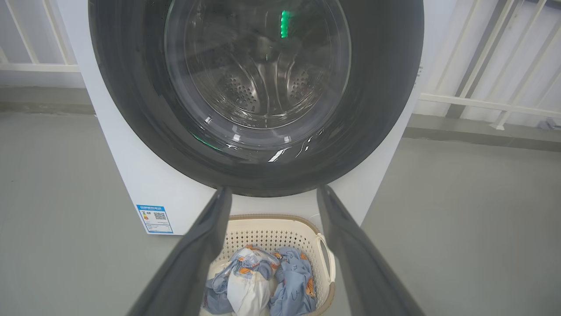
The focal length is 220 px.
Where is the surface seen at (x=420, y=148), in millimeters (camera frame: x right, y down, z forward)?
(775, -21, 1184)

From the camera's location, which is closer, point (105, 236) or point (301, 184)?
point (301, 184)

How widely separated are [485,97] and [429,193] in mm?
869

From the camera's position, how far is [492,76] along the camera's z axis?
3.750 ft

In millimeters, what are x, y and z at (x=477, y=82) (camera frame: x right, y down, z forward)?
(1108, -388, 1177)

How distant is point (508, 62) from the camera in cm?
107.9

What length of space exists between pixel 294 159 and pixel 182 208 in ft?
1.002

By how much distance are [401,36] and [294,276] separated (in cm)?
45.3

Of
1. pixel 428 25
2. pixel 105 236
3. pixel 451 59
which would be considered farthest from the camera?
pixel 451 59

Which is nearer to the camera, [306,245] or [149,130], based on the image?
[149,130]

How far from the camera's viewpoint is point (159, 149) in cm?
40.5

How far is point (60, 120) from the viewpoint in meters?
1.104

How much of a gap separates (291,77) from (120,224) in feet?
2.068

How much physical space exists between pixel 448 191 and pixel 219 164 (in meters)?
0.937

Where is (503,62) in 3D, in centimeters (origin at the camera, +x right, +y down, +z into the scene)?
(118.2, -47.0, 108.5)

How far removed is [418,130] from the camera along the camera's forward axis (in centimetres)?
125.6

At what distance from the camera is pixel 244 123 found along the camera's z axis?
17.80 inches

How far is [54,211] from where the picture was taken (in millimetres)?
629

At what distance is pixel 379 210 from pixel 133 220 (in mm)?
791

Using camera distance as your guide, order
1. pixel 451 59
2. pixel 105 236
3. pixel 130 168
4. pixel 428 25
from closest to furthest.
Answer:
1. pixel 428 25
2. pixel 130 168
3. pixel 105 236
4. pixel 451 59

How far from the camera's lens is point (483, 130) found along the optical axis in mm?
1304

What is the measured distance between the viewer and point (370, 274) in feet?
0.218

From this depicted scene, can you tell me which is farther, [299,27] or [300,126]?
[300,126]
